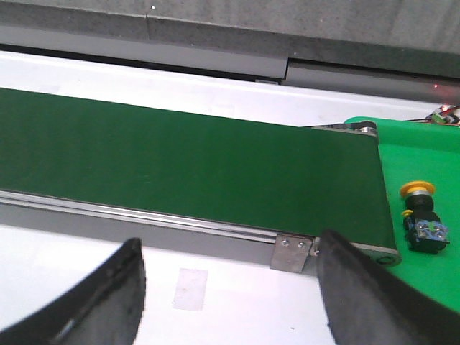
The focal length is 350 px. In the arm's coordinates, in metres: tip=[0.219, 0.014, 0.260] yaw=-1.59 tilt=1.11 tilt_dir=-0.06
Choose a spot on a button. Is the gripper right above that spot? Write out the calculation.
Button: pixel (422, 219)
Where the gripper would land: below the image
Offset right in the image ≈ 0.223 m
Offset up in the image ≈ 0.166 m
Image right, in the arm's axes = (cos(yaw), sin(yaw)) = (cos(-1.59), sin(-1.59)) = (-0.019, -1.000)
Image up, in the arm's axes = (-sin(yaw), cos(yaw)) = (1.000, -0.019)
Move = offset right × image right + offset up × image up = 0.223 × (-0.019, -1.000) + 0.166 × (1.000, -0.019) = (0.162, -0.226) m
New position = tip + move = (0.219, 0.014) + (0.162, -0.226) = (0.381, -0.212) m
Length of the move = √(0.162² + (-0.226)²) = 0.278 m
Lined up (within 0.02 m)? 0.278 ≥ 0.02, so no
